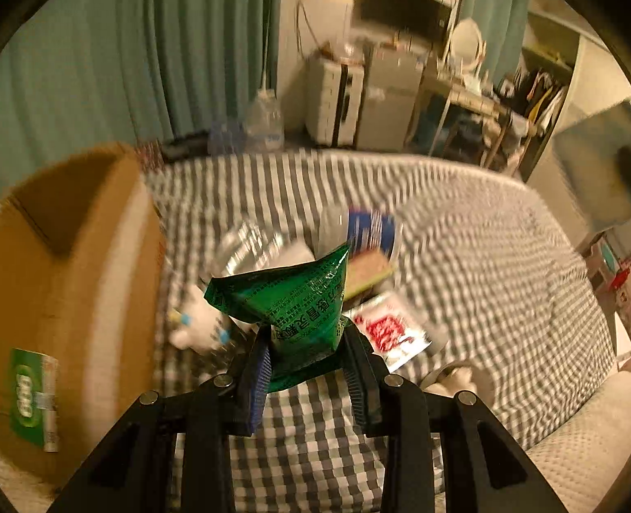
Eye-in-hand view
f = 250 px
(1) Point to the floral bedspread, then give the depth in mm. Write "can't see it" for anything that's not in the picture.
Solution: can't see it
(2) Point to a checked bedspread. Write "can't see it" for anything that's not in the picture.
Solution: (x=471, y=276)
